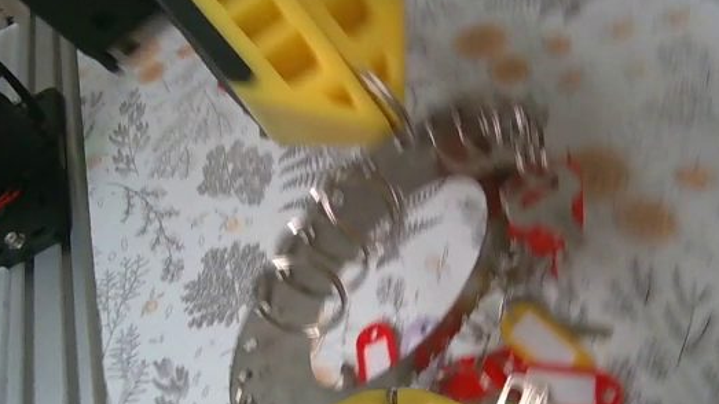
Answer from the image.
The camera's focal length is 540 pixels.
### Which half of the photo, left or right, would you crop off to keep the yellow key tag at x=534, y=333?
left

### Which side edge of the image is the yellow key tag at x=534, y=333 not close to, right or left?
left

